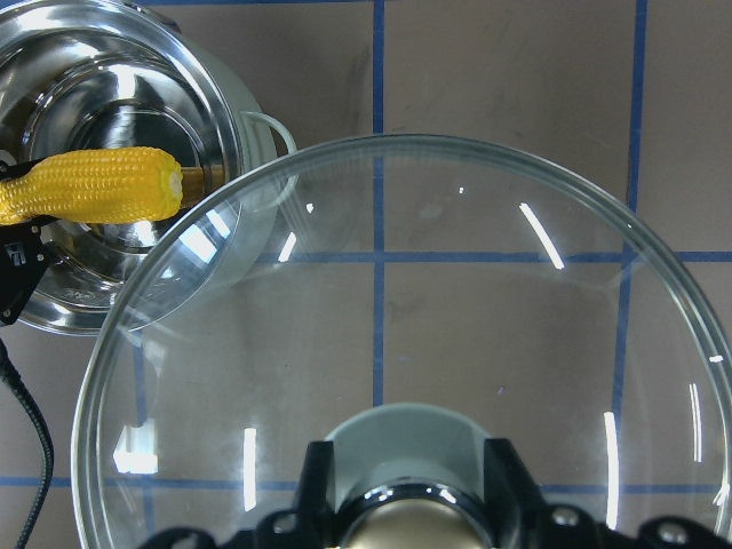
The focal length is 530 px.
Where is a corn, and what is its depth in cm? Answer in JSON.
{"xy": [103, 185], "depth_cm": 35.0}
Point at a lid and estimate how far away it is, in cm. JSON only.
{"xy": [453, 273], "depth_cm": 50.6}
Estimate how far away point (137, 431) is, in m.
0.212
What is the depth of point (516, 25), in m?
0.474
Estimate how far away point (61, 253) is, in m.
0.449
